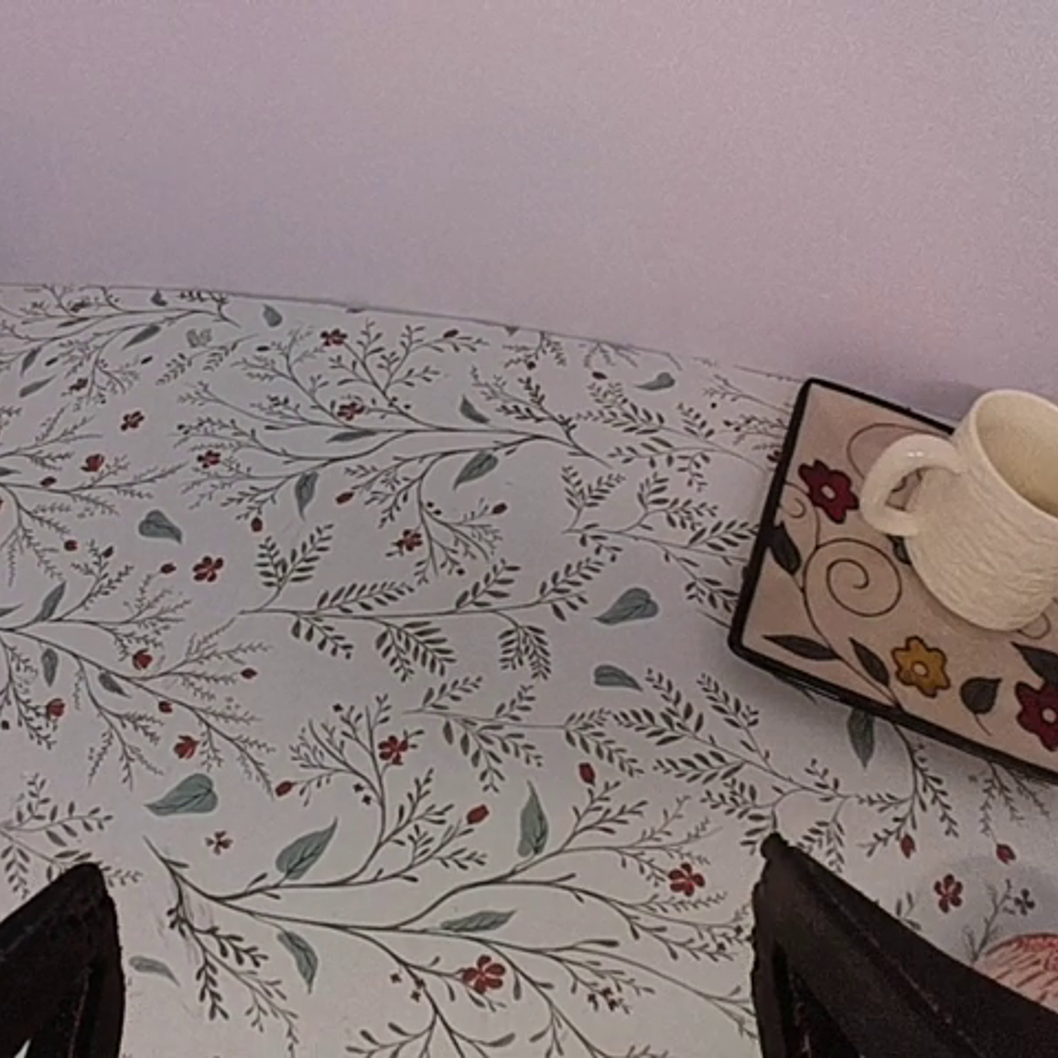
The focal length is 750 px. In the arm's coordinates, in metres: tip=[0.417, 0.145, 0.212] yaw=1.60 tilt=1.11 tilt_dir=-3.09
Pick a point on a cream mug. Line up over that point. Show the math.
Cream mug: pixel (1012, 501)
Going straight down, the gripper lands at: (469, 985)
Error right in the image ≈ 0.258 m
Error up in the image ≈ 0.152 m
Image right, in the arm's axes = (cos(yaw), sin(yaw)) = (cos(1.60), sin(1.60)) = (-0.029, 1.000)
Image up, in the arm's axes = (-sin(yaw), cos(yaw)) = (-1.000, -0.029)
Move = error right × image right + error up × image up = 0.258 × (-0.029, 1.000) + 0.152 × (-1.000, -0.029) = (-0.159, 0.254) m
Target = tip + move = (0.417, 0.145) + (-0.159, 0.254) = (0.258, 0.399) m
Distance to move = √((-0.159)² + 0.254²) = 0.300 m
Lined up already (within 0.02 m)? 0.300 ≥ 0.02, so no
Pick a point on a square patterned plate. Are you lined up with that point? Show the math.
Square patterned plate: pixel (836, 616)
Going straight down, the gripper lands at: (469, 985)
Error right in the image ≈ 0.188 m
Error up in the image ≈ 0.149 m
Image right, in the arm's axes = (cos(yaw), sin(yaw)) = (cos(1.60), sin(1.60)) = (-0.029, 1.000)
Image up, in the arm's axes = (-sin(yaw), cos(yaw)) = (-1.000, -0.029)
Move = error right × image right + error up × image up = 0.188 × (-0.029, 1.000) + 0.149 × (-1.000, -0.029) = (-0.154, 0.184) m
Target = tip + move = (0.417, 0.145) + (-0.154, 0.184) = (0.263, 0.329) m
Distance to move = √((-0.154)² + 0.184²) = 0.240 m
Lined up (within 0.02 m)? 0.240 ≥ 0.02, so no
